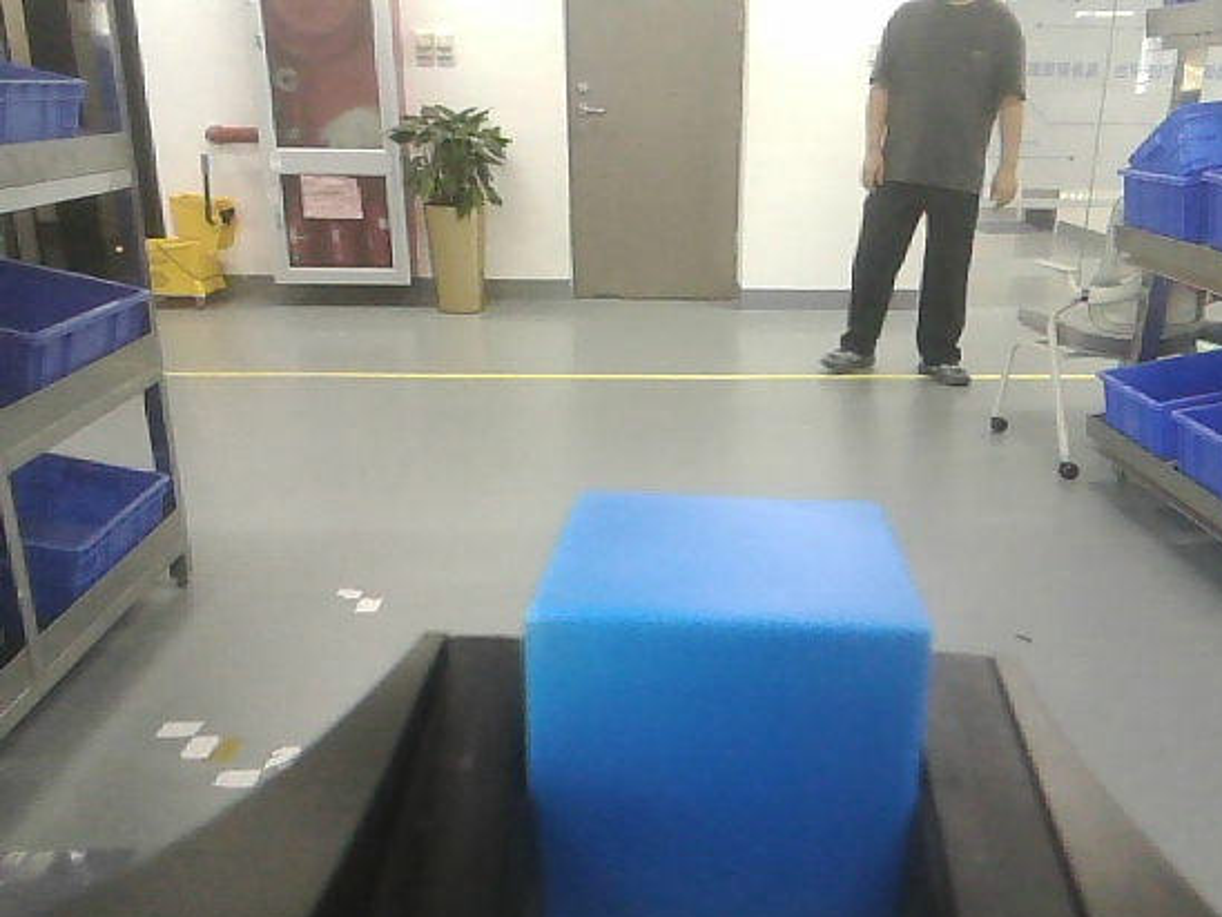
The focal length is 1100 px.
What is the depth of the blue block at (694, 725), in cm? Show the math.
Real span ≈ 3.2 cm
Edges: (528, 720), (922, 733)
Apparent span = √((922 - 528)² + (733 - 720)²) = 394 px
Depth = focal length × real span / apparent span = 1100 × 3.2 / 394 = 8.9 cm
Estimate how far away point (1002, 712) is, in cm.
10.3
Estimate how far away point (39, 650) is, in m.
1.781
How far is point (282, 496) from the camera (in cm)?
289.0
